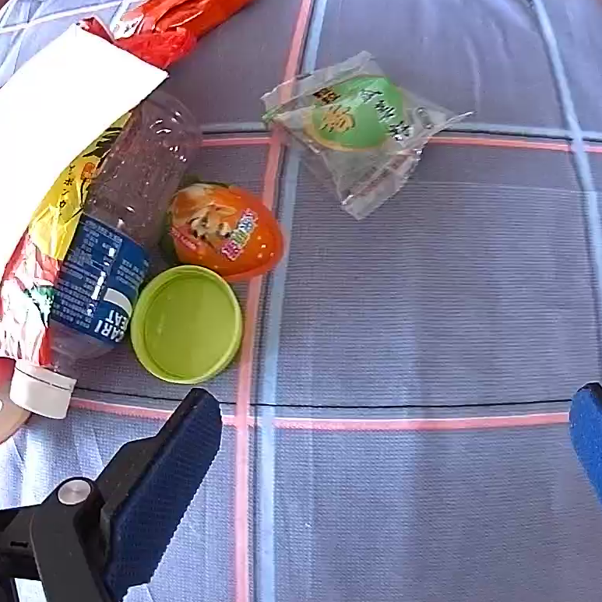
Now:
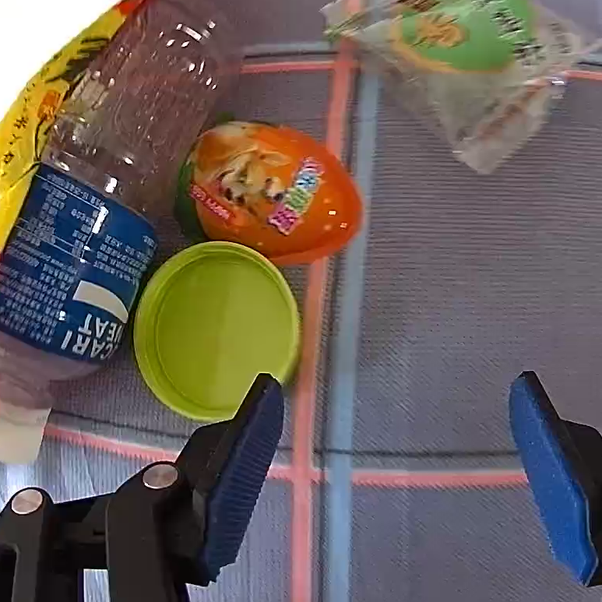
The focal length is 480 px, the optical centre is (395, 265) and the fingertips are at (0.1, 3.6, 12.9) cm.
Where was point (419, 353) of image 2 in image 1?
[320, 339]
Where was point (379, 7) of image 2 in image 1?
[302, 96]
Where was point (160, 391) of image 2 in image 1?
[149, 366]
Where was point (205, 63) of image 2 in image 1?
[179, 145]
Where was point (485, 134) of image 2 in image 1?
[364, 191]
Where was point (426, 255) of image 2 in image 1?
[325, 274]
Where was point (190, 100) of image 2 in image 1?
[170, 169]
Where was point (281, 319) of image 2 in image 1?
[229, 317]
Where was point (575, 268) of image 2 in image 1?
[432, 281]
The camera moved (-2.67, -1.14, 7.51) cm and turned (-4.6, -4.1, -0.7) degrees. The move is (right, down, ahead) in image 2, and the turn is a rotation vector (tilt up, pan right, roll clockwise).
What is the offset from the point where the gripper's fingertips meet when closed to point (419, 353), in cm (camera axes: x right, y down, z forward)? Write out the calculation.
Match in image 1: (320, 339)
Lens distortion: small
Corrected for the turn = (320, 339) rotated by (4.6, 4.1, 0.7) degrees = (355, 299)
Disparity in x = 355 - 419 = -64 px
Pixels from centre = 355 - 395 = -40 px
Depth = (focal length × move right - pixels from centre × move ahead) / disparity = (480 × (-2.67) - (-40) × 7.51) / (-64) = (-1281.6 - (-300.4)) / (-64) = -981.2 / (-64) = 15.3 cm
Right of the camera = (x - centre x) × depth / focal length = (419 - 395) × 15.3 / 480 = 0.8 cm
Down from the camera = (y - centre y) × depth / focal length = (353 - 265) × 15.3 / 480 = 2.8 cm
Offset = (right, down, depth) - fingertips = (0.8, 2.8, 15.3) - (0.1, 3.6, 12.9) = (0.7, -0.8, 2.4) cm
Between the fingers? no
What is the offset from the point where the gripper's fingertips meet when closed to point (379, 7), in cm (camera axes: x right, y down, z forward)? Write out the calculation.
Match in image 1: (302, 96)
Lens distortion: too large to triangulate
Estimated depth ≈ 16.6 cm
Right of the camera ≈ -0.6 cm
Down from the camera ≈ -10.0 cm
Offset = (right, down, depth) - fingertips = (-0.6, -10.0, 16.6) - (0.1, 3.6, 12.9) = (-0.7, -13.6, 3.7) cm
Between the fingers? no
